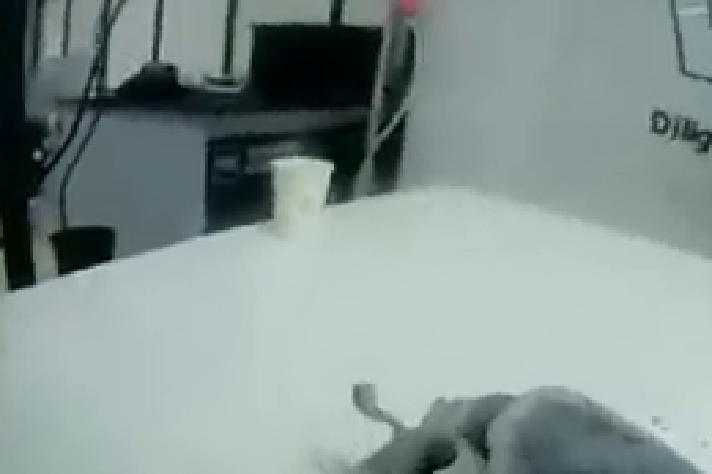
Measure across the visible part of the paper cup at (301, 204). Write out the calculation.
Actual span ≈ 8.5 cm
Opposite edges: (301, 157), (301, 231)
Span in pixels = 231 − 157 = 74 px
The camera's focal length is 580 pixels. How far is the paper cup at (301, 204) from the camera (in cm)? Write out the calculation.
Distance from the camera = focal length × actual span / span in pixels = 580 × 8.5 / 74 = 66.6 cm
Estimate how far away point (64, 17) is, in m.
4.387
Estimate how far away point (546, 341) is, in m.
0.491
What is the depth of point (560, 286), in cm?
62.8
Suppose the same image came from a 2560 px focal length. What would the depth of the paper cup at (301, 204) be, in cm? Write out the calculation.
Distance from the camera = focal length × actual span / span in pixels = 2560 × 8.5 / 74 = 294.1 cm
